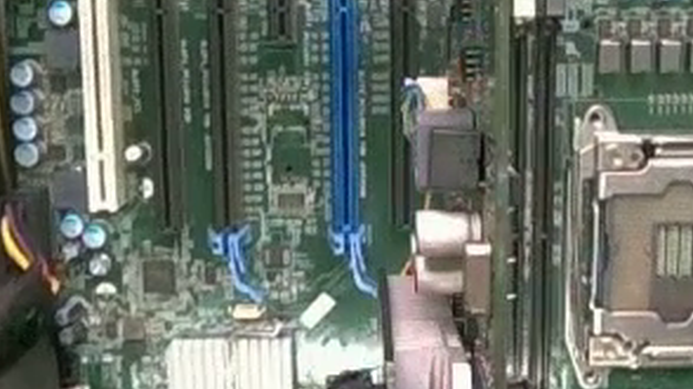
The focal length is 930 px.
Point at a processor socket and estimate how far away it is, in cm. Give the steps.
Location: (672, 229)
Edge pixels: (671, 135), (671, 366)
Apparent span = 366 - 135 = 231 px
True span ≈ 8.3 cm
Distance from the camera = focal length × true span / apparent span = 930 × 8.3 / 231 = 33.4 cm
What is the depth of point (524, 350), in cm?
33.2
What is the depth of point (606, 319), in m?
0.328
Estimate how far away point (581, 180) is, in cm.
32.3
